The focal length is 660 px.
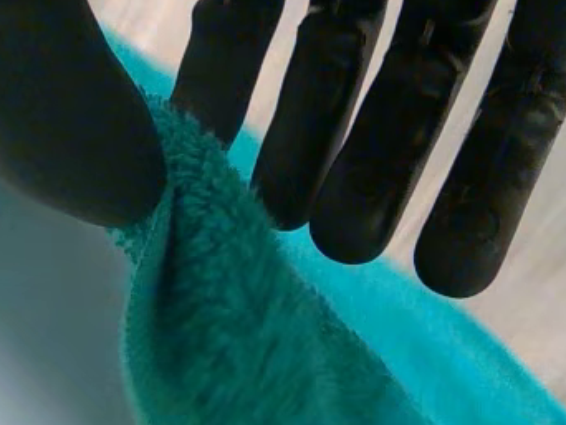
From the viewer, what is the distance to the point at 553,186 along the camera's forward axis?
1.908 ft

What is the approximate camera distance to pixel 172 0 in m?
0.825

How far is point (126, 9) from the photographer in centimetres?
87.0

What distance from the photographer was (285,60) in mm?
736

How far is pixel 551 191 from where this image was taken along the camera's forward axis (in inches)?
22.92

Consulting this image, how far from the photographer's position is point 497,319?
598mm

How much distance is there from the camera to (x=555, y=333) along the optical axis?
57.2cm

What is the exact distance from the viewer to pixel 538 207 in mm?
586

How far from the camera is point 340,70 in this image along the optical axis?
5.69 inches
